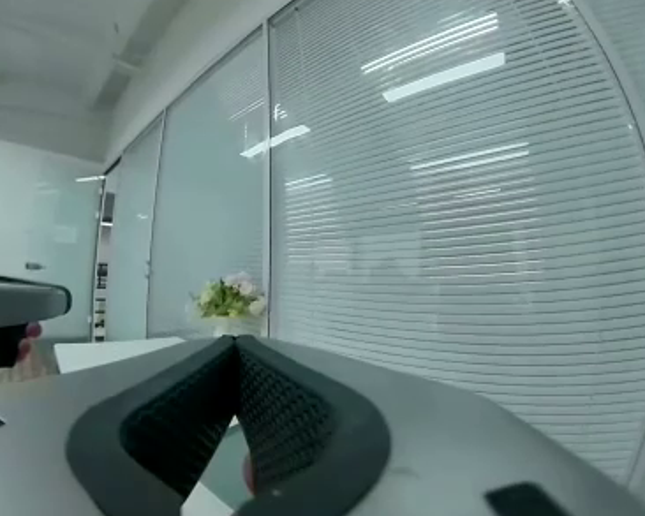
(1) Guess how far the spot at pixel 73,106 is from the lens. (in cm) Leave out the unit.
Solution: 173.7
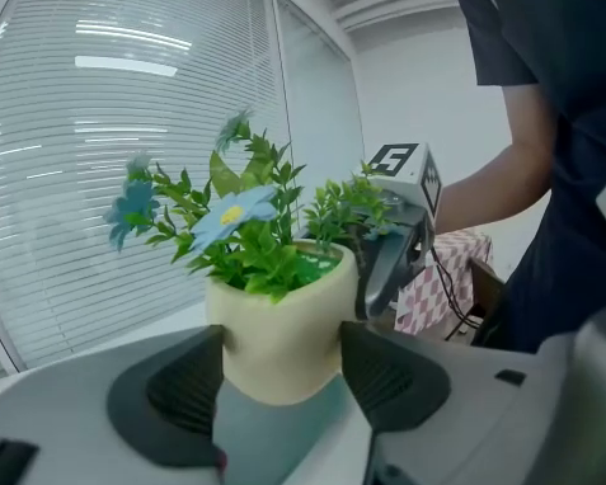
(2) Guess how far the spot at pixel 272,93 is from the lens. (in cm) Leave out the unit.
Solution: 63.4
